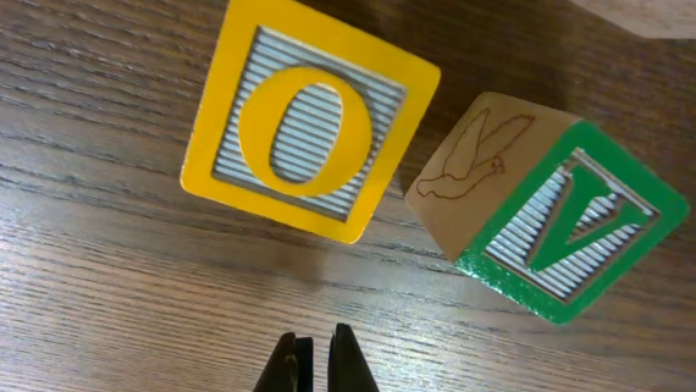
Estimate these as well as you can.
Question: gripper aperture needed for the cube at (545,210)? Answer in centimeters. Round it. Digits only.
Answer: 4

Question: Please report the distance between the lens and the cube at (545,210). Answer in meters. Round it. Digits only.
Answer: 0.07

